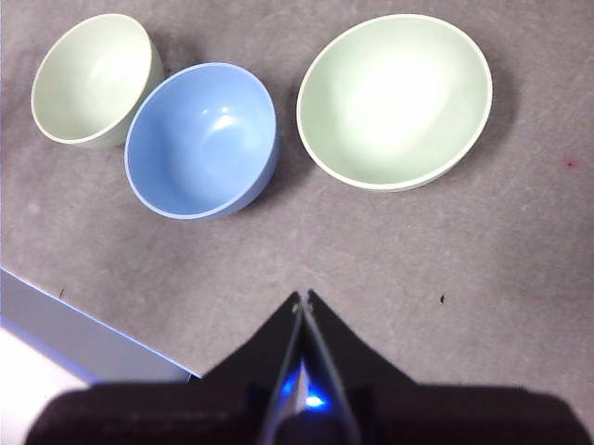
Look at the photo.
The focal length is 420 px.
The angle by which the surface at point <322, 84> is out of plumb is 25°.
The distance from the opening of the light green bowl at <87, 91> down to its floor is 0.05 m.
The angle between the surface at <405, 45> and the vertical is 29°.
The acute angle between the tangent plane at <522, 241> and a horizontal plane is 0°.
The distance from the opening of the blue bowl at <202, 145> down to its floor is 0.05 m.
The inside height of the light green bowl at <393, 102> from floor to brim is 0.05 m.
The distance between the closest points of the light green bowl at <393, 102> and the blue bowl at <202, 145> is 0.02 m.
